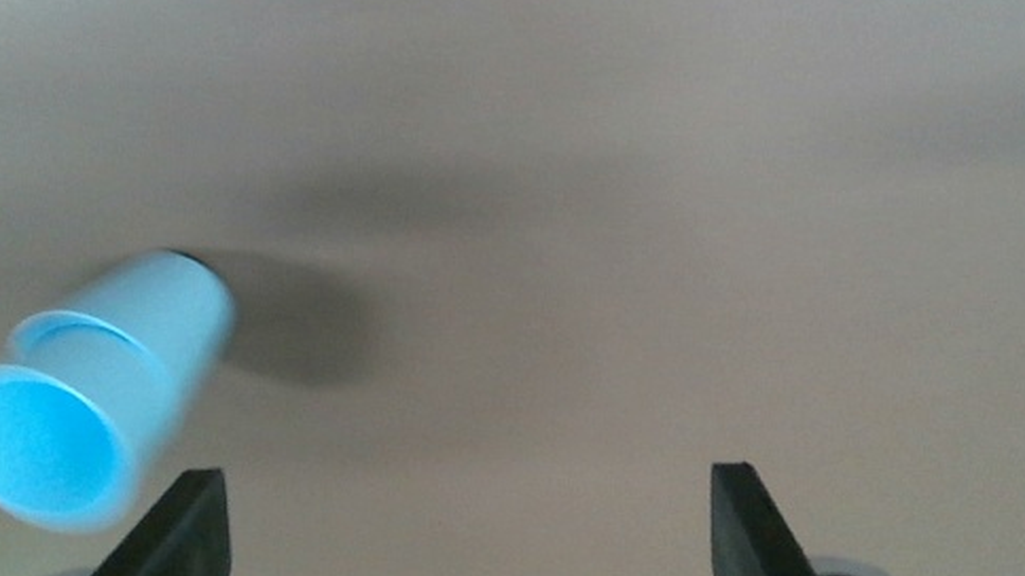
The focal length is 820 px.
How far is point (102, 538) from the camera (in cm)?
52.4
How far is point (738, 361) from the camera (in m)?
0.421
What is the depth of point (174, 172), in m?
0.421
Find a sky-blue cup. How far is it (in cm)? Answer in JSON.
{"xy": [60, 428], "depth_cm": 34.3}
